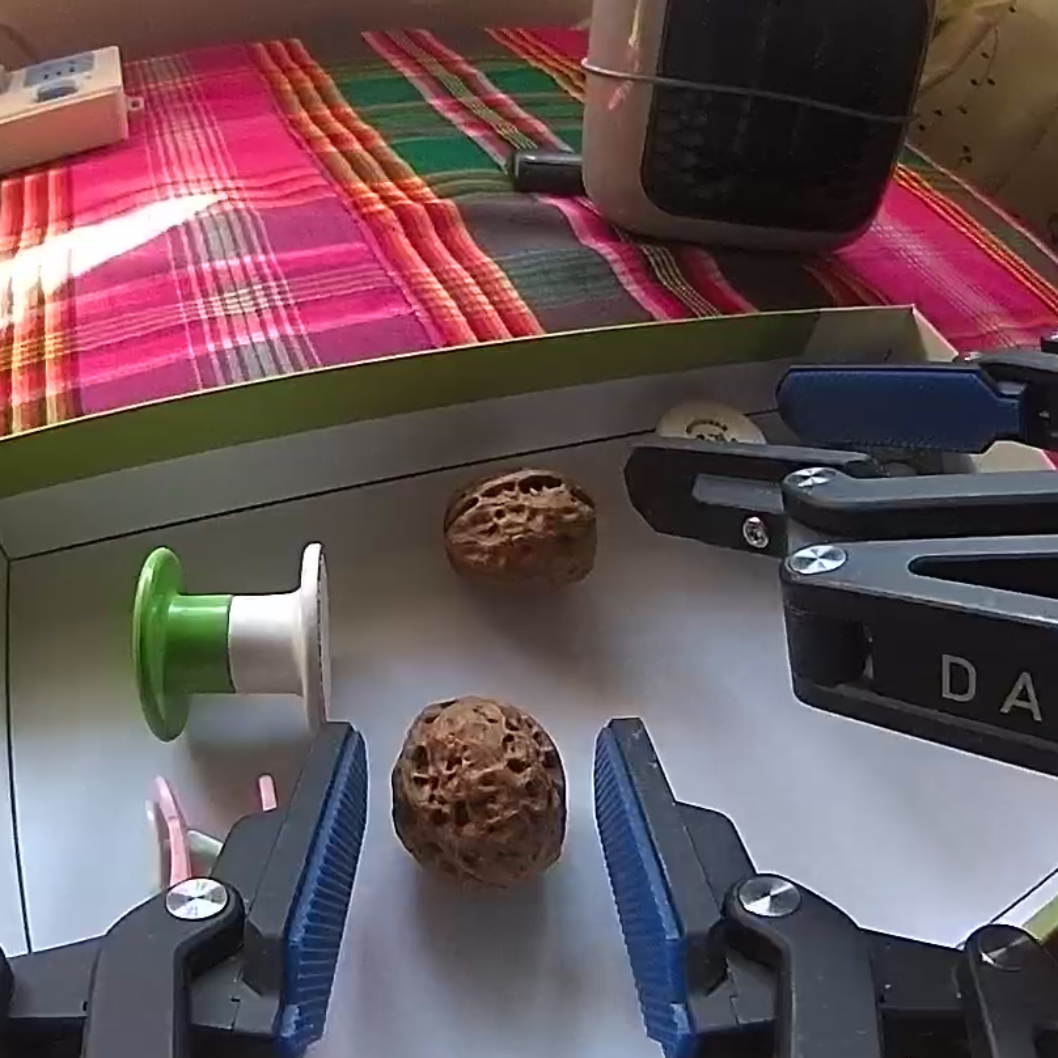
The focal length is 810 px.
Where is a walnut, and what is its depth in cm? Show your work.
Position in the image: (479, 774)
Opposite edges: (392, 792), (563, 792)
Size in pixels = 563 - 392 = 171 px
True size ~ 2.6 cm
Depth = focal length * true size / size in pixels = 810 * 2.6 / 171 = 12.3 cm
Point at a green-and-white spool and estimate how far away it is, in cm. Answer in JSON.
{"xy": [197, 644], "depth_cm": 12.4}
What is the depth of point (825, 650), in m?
0.086
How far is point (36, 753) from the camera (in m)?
0.133
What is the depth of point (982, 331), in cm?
26.3
